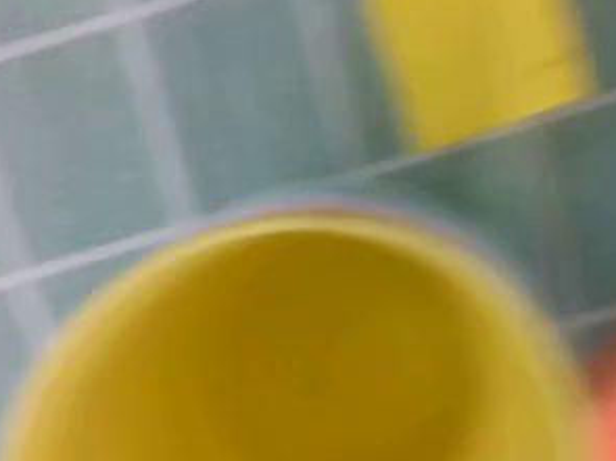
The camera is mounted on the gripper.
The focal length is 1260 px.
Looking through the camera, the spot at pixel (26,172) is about 13 inches away.
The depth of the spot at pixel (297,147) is 12 inches.
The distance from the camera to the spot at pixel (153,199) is 13 inches.
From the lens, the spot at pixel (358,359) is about 12 inches away.
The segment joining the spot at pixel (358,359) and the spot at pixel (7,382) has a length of 4 inches.
